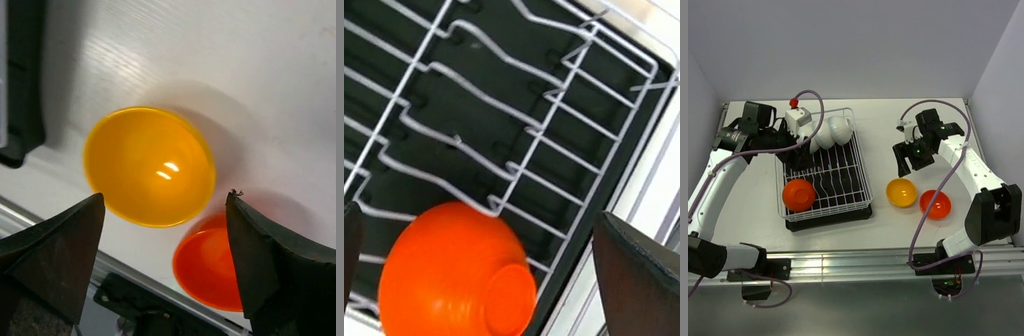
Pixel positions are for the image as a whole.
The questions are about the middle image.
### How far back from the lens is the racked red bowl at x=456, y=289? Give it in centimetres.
25.3cm

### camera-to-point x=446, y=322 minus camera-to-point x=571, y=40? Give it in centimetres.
-13.0cm

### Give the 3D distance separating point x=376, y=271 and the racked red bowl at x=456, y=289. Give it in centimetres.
12.4cm

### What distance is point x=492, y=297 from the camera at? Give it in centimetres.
26.0cm

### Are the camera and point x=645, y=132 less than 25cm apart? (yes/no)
No

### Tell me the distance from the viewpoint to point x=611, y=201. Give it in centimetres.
39.2cm

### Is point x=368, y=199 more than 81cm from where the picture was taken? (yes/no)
No

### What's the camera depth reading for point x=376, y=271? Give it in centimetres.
35.0cm

